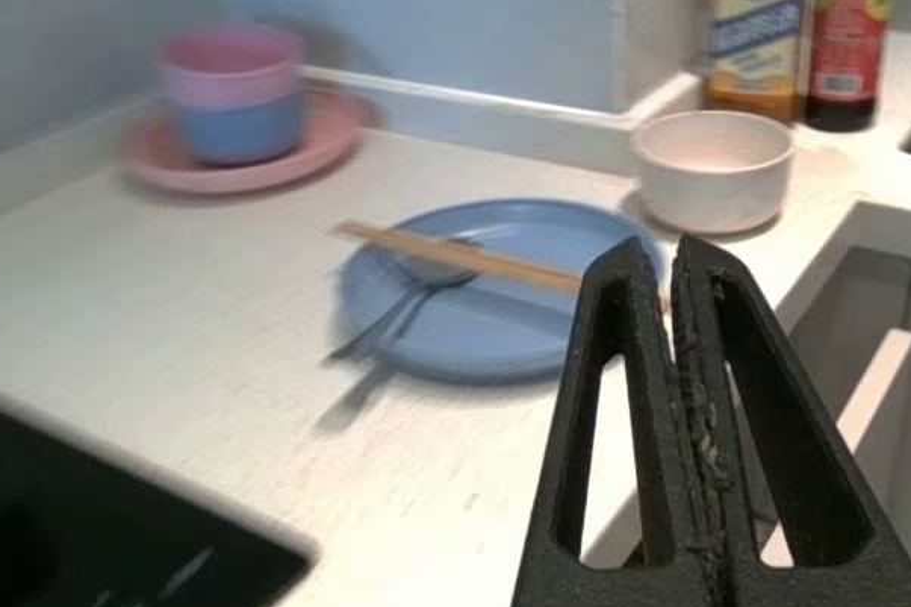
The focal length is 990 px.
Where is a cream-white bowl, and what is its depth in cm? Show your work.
Position in the image: (698, 199)
Edge pixels: (640, 172), (789, 172)
Apparent span = 789 - 640 = 149 px
Actual span ≈ 10.0 cm
Depth = focal length * actual span / apparent span = 990 * 10.0 / 149 = 66.4 cm
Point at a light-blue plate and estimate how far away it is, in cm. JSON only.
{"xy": [483, 335], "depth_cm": 57.6}
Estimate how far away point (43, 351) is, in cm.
58.9
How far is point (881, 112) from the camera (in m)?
0.86
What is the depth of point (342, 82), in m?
0.86
